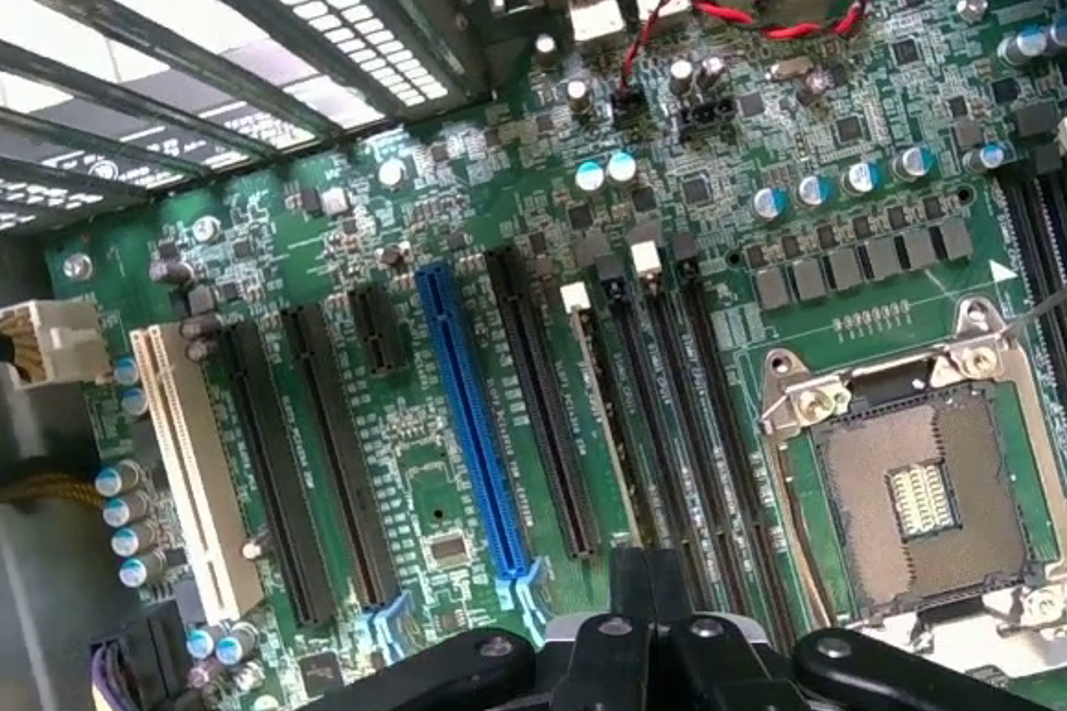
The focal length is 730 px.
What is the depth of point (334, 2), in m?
0.130
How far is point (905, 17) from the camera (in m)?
0.203
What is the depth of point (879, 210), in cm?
20.4
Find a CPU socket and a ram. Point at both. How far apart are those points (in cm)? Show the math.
CPU socket: pixel (922, 494), depth ≈ 20.4 cm
Ram: pixel (605, 404), depth ≈ 20.5 cm
Offset across the image ≈ 9.3 cm
Depth offset = 20.5 - 20.4 = 0.1 cm
Total distance = √(offset across the image² + depth offset²) = √(9.3² + 0.1²) = 9.3 cm
